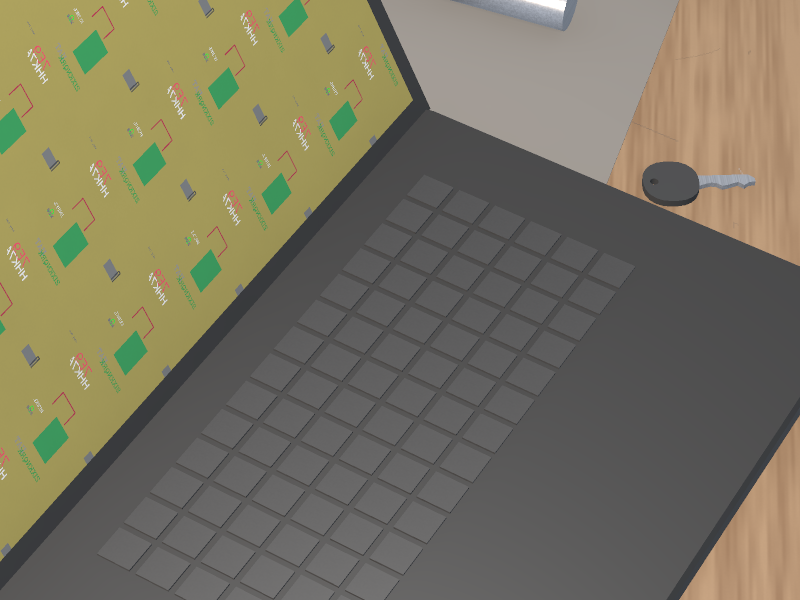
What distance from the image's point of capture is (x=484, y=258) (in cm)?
118.1

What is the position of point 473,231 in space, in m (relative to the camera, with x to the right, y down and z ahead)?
(0.034, -0.031, 1.194)

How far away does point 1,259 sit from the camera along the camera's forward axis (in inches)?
41.09

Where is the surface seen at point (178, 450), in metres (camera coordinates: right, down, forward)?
(-0.093, 0.063, 1.099)

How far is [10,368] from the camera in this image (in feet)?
3.439

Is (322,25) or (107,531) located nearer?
(107,531)

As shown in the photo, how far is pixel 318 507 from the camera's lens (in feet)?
3.541

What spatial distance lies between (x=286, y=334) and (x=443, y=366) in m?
0.071

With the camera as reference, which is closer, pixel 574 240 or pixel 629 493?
pixel 629 493

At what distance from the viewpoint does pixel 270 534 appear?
3.511ft

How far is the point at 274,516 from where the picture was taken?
3.532 ft

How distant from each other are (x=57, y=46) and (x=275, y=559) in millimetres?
227

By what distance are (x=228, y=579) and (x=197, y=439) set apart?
0.245 ft

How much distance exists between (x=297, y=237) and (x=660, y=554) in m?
0.231

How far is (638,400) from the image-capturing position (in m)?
1.127

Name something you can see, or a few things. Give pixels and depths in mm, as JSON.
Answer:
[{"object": "laptop", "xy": [347, 330], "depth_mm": 1148}]

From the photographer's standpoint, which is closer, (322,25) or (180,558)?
(180,558)

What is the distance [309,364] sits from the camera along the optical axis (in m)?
1.135
